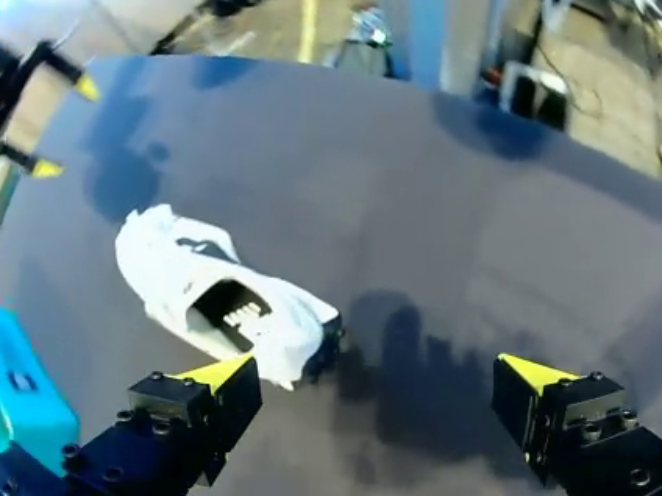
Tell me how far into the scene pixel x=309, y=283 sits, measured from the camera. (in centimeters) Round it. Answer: 33 cm
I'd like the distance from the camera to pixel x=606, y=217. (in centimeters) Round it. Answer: 28 cm
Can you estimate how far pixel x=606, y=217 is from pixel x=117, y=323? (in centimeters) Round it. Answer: 63 cm
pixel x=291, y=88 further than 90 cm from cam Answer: No
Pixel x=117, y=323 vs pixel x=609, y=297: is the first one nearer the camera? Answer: No
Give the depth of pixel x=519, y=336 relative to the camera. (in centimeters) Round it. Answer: 27 cm
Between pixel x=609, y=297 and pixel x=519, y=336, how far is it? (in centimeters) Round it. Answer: 12 cm
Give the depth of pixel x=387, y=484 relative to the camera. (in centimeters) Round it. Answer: 26 cm
